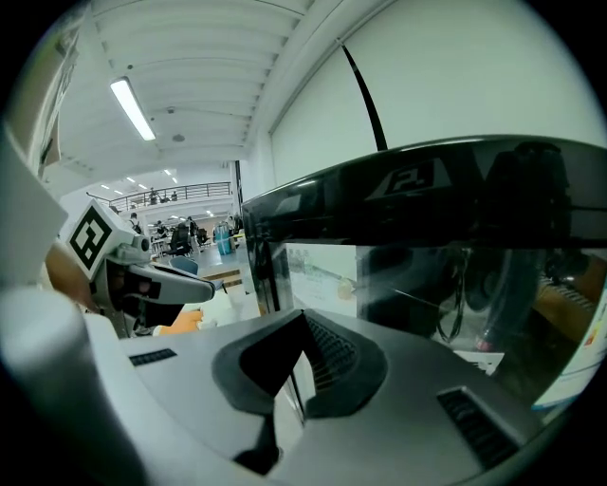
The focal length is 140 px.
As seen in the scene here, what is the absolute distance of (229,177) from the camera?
6.528 metres

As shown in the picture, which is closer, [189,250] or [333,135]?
[333,135]

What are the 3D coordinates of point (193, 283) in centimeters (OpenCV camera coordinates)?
(-13.3, 5.2, 14.3)

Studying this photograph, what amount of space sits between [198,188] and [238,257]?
21.462ft

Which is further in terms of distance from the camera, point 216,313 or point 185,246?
point 185,246

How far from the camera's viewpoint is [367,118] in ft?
2.373

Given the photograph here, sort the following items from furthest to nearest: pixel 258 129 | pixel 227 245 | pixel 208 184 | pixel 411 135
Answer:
pixel 208 184 > pixel 227 245 > pixel 258 129 > pixel 411 135

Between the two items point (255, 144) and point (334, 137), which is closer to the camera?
point (334, 137)

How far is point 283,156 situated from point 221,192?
245.67 inches

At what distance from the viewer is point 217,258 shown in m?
3.390

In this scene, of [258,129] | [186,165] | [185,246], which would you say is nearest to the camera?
[258,129]

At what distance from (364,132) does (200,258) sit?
4.585 meters

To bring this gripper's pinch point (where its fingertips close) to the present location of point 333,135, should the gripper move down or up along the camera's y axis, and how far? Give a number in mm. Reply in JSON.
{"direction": "up", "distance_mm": 904}

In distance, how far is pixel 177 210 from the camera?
528.7cm

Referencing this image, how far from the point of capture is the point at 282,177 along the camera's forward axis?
6.297 ft

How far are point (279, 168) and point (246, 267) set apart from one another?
152.9 centimetres

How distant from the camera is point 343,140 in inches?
36.71

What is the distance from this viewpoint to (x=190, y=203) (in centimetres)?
592.7

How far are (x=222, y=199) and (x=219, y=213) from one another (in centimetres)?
72.1

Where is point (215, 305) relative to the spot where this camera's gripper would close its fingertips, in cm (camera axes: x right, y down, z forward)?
(-72.5, 49.0, 91.3)

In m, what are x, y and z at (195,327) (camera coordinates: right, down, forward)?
(-0.865, 0.699, 0.880)

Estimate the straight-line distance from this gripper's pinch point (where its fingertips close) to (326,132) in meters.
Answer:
1.374

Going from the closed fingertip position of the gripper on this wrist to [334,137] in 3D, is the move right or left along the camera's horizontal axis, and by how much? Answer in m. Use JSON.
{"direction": "right", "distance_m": 0.251}

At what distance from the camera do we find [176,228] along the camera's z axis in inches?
120.14

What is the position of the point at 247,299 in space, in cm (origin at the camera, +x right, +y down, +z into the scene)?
(-79.7, 83.7, 184.5)

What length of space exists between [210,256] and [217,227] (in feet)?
2.913

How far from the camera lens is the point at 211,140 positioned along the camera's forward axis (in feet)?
7.391
